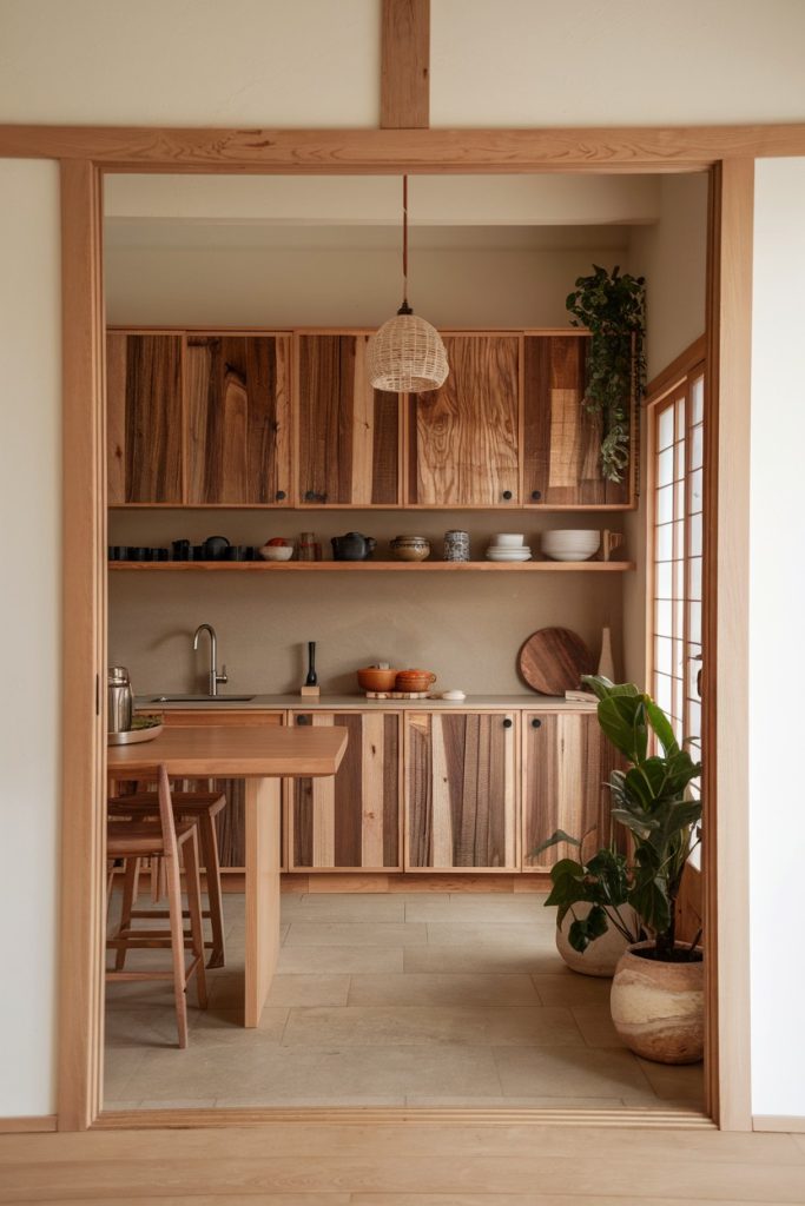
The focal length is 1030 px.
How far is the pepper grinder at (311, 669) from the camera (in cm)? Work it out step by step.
Edge pixels: (310, 640), (309, 698)
Actual size parallel to the image plane ≈ 29.2 cm
Size in pixels = sqrt((310 - 309)^2 + (698 - 640)^2) = 58 px
Depth = focal length * actual size / size in pixels = 1030 * 29.2 / 58 = 518.6 cm
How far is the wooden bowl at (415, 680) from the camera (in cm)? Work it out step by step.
Edge pixels: (395, 680), (436, 680)
Actual size parallel to the image plane ≈ 20.0 cm
Size in pixels = 436 - 395 = 41 px
Depth = focal length * actual size / size in pixels = 1030 * 20.0 / 41 = 502.4 cm
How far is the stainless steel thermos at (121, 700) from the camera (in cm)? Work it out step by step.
Edge pixels: (120, 667), (120, 734)
Actual size parallel to the image plane ≈ 22.6 cm
Size in pixels = 734 - 667 = 67 px
Depth = focal length * actual size / size in pixels = 1030 * 22.6 / 67 = 347.4 cm
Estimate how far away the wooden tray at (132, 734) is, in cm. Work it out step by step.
Edge pixels: (107, 739), (163, 728)
Actual size parallel to the image plane ≈ 19.2 cm
Size in pixels = sqrt((163 - 107)^2 + (739 - 728)^2) = 57 px
Depth = focal length * actual size / size in pixels = 1030 * 19.2 / 57 = 346.9 cm
